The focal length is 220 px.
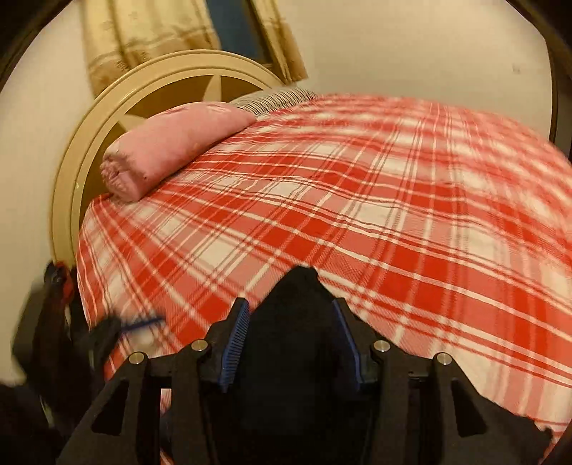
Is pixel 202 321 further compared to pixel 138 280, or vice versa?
pixel 138 280

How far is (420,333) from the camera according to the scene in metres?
0.162

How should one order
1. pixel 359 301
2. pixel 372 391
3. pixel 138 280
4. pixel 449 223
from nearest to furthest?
1. pixel 372 391
2. pixel 359 301
3. pixel 449 223
4. pixel 138 280

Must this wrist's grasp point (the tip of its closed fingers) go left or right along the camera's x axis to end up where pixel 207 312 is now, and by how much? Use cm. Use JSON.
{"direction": "left", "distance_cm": 9.3}

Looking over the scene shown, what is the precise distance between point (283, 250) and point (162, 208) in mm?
357

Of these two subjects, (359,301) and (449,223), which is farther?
(449,223)

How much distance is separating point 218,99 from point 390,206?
1.257 metres

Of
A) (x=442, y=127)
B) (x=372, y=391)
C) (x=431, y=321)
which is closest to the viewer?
(x=372, y=391)

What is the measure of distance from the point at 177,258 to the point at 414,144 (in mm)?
559

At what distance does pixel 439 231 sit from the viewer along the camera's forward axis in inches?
9.35

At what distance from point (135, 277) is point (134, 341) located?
0.129 meters

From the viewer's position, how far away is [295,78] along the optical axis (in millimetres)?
1354

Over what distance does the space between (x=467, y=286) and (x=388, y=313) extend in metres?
0.098

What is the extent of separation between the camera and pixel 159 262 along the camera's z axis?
1.037 ft

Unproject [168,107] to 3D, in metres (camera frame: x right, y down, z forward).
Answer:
(-0.627, -0.724, 0.848)

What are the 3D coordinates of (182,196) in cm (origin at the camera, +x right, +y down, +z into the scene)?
(-25.2, -11.8, 46.8)

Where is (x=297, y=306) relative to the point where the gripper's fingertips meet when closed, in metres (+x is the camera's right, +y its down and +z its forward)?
(0.007, 0.016, 0.060)

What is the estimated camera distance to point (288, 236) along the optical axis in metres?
0.293

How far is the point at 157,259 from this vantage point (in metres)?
0.323

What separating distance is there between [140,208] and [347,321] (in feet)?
2.013

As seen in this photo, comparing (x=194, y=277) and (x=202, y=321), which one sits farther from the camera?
(x=194, y=277)

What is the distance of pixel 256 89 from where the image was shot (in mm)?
1222

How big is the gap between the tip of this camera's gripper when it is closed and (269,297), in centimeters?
7.6

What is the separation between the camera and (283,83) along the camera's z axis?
1369 millimetres

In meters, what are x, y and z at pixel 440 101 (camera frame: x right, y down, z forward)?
(1.307, -1.251, 1.231)

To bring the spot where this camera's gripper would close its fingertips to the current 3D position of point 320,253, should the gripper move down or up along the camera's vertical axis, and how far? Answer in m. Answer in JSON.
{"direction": "up", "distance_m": 0.028}

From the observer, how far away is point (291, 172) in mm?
420
